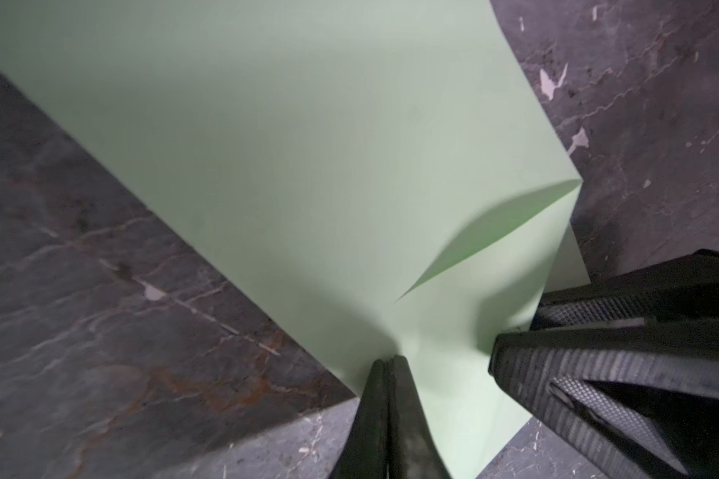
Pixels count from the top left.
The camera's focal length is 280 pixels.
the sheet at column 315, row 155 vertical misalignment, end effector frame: up by 6.9 cm
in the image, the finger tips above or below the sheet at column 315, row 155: below
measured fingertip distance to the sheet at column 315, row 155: 7.2 cm
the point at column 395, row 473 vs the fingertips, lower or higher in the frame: lower
